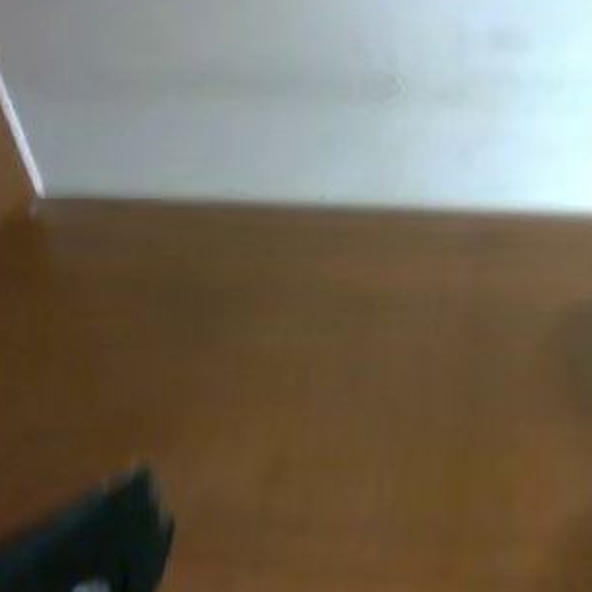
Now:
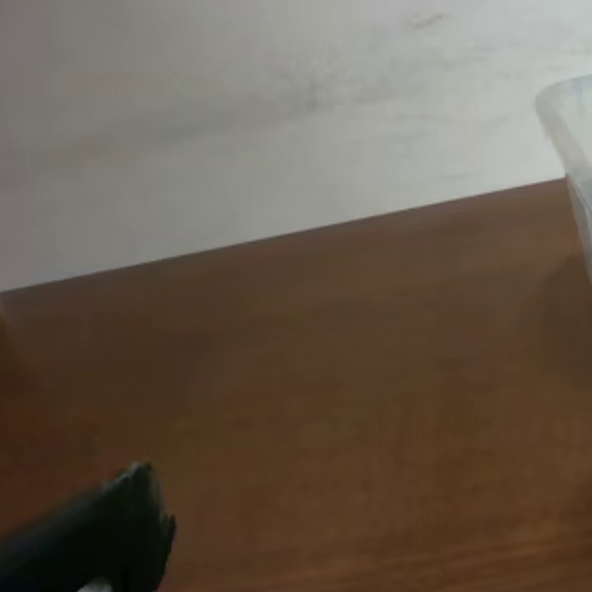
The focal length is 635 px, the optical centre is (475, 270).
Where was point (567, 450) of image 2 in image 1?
[563, 489]
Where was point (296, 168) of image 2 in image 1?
[356, 146]
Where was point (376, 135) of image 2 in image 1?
[439, 134]
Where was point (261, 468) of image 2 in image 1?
[283, 435]
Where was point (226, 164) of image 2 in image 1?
[291, 126]
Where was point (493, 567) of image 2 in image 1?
[481, 581]
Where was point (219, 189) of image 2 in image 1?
[278, 148]
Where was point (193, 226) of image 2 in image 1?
[245, 176]
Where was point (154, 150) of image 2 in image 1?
[227, 98]
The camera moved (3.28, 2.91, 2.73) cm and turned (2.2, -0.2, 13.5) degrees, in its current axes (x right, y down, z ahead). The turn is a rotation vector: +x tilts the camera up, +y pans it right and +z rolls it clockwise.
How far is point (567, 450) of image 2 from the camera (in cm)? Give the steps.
Same point in image 1: (563, 489)
Lens distortion: small
With the camera's turn undone = (563, 489) rotated by (-2.2, 0.2, -13.5) degrees = (619, 489)
Parallax in x = 619 - 567 = 52 px
Pixels from centre = 619 - 475 = 144 px
Depth = (focal length * move right - pixels from centre * move ahead) / parallax = (635 * 3.28 - 144 * 2.73) / 52 = (2082.8 - 393.12) / 52 = 1689.68 / 52 = 32.5 cm
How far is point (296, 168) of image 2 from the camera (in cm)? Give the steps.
Same point in image 1: (356, 146)
Lens distortion: small
With the camera's turn undone = (356, 146) rotated by (-2.2, 0.2, -13.5) degrees = (336, 202)
Parallax in x = 336 - 296 = 40 px
Pixels from centre = 336 - 475 = -139 px
Depth = (focal length * move right - pixels from centre * move ahead) / parallax = (635 * 3.28 - (-139) * 2.73) / 40 = (2082.8 - (-379.47)) / 40 = 2462.27 / 40 = 61.6 cm
